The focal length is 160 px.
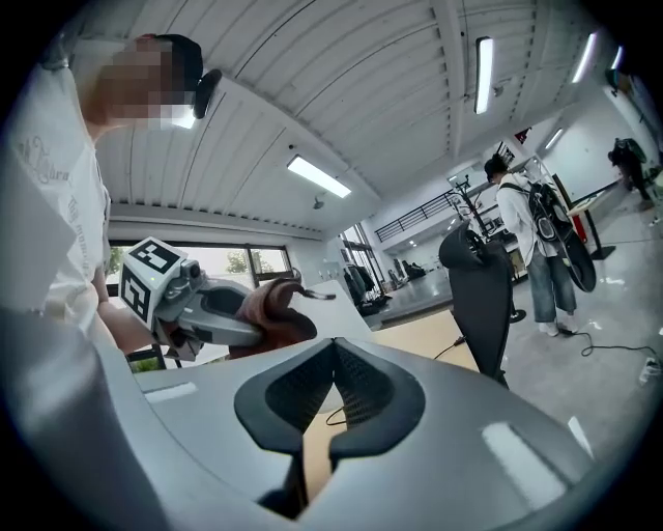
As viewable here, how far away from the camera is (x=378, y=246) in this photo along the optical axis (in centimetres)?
515.3

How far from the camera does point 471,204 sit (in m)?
1.39

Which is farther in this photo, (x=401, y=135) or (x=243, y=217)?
(x=243, y=217)

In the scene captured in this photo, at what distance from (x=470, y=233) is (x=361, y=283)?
12.127ft

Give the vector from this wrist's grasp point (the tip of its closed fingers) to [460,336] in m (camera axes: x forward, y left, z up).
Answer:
(0.347, -0.476, -0.223)

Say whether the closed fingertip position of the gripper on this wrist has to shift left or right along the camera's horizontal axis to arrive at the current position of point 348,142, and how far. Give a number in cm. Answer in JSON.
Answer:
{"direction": "right", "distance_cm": 21.0}

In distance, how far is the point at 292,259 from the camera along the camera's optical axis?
3452mm

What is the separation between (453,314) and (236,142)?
7.795 feet

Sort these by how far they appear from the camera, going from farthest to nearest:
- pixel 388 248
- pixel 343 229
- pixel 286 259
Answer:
pixel 388 248 → pixel 343 229 → pixel 286 259

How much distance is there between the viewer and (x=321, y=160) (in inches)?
78.87

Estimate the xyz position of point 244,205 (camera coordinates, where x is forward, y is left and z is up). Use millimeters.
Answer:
(2276, 1453, 921)

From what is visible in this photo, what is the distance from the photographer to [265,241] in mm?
3078

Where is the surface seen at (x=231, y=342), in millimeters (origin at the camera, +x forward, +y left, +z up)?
(143, 113, -89)

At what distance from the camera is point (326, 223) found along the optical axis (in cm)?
401.3

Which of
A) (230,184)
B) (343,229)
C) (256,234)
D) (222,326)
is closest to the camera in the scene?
(222,326)

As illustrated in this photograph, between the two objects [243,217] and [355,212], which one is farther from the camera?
[355,212]

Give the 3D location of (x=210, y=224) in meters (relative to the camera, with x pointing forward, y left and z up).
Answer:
(2.024, 1.907, 0.584)

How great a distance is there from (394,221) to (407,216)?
1.585 feet

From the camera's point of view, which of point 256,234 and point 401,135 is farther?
point 256,234

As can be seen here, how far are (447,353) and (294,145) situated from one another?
2.30 metres

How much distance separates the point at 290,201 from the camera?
8.767 feet

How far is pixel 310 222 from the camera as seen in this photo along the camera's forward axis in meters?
3.64

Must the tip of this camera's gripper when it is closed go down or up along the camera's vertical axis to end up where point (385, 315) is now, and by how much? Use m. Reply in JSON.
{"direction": "down", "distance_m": 1.178}

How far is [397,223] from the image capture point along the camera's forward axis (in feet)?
16.27

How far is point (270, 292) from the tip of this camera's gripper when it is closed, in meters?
0.07

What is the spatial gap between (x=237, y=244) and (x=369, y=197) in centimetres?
300.2

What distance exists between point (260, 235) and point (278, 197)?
873 mm
